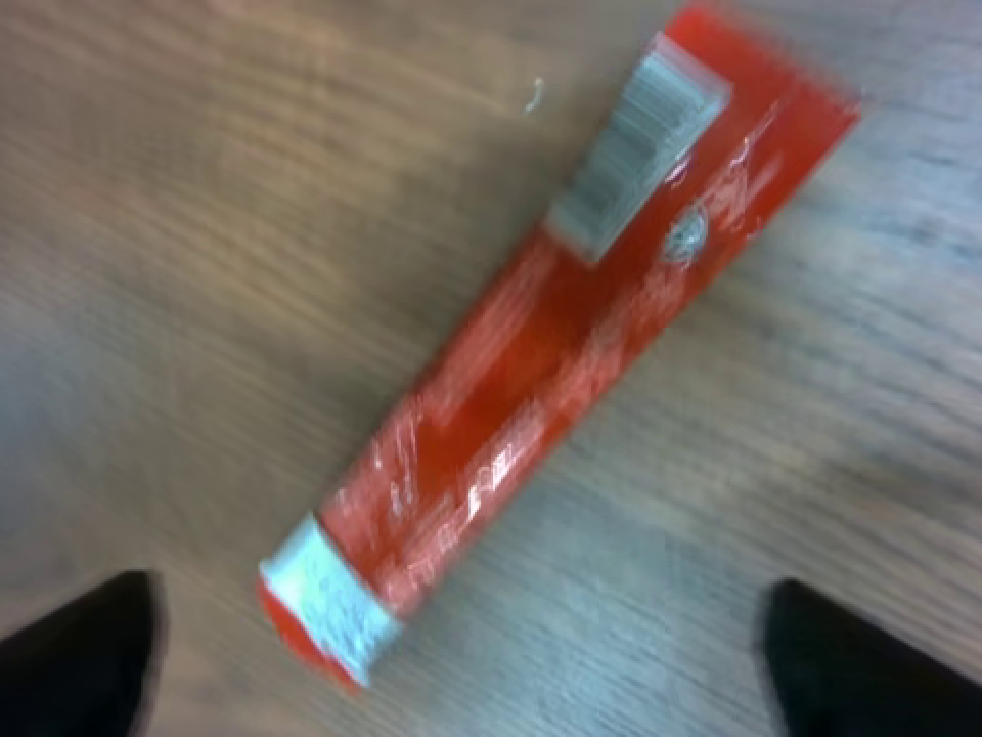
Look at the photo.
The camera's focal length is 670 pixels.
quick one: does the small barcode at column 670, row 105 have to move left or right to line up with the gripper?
left
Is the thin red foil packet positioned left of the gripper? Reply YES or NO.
NO.
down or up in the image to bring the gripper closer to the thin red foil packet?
up
